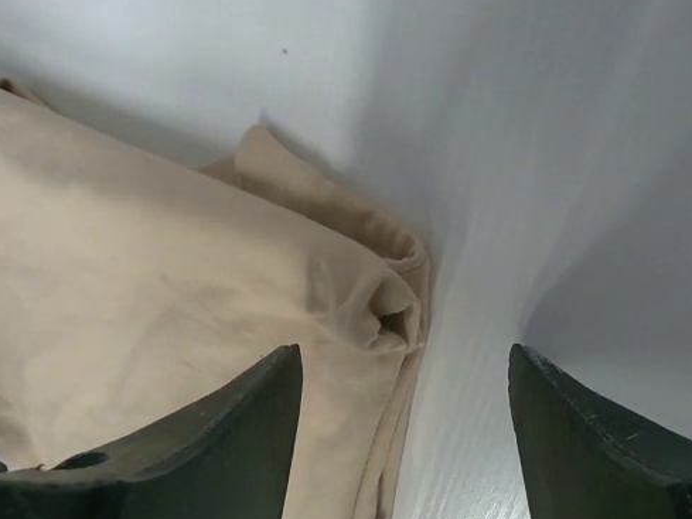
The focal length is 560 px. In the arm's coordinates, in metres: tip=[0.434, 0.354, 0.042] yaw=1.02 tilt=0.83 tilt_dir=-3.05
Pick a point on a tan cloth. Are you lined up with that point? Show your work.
Tan cloth: pixel (120, 282)
Spot straight below the gripper: (448, 324)
Gap right in the image ≈ -0.130 m
Gap up in the image ≈ 0.003 m
Image right, in the arm's axes = (cos(yaw), sin(yaw)) = (cos(1.02), sin(1.02)) = (0.523, 0.852)
Image up, in the arm's axes = (-sin(yaw), cos(yaw)) = (-0.852, 0.523)
Move = gap right × image right + gap up × image up = -0.130 × (0.523, 0.852) + 0.003 × (-0.852, 0.523) = (-0.071, -0.109) m
Target = tip + move = (0.434, 0.354) + (-0.071, -0.109) = (0.363, 0.245) m
Length of the move = √((-0.071)² + (-0.109)²) = 0.130 m
Lined up (within 0.02 m)? 0.130 ≥ 0.02, so no
